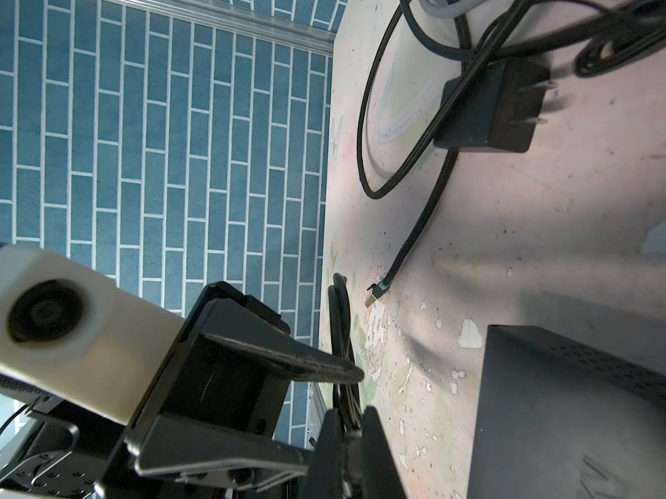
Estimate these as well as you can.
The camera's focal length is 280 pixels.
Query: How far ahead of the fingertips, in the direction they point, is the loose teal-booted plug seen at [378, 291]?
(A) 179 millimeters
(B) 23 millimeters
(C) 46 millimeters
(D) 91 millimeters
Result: A
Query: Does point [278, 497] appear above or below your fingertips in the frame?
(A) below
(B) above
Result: A
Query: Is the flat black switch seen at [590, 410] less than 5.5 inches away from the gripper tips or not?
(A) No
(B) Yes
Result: B
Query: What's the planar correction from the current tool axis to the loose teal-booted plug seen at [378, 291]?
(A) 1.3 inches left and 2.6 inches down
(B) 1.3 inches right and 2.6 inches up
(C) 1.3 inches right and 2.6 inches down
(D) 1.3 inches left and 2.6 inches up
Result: C
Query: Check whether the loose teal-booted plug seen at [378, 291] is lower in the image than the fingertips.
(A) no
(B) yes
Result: A
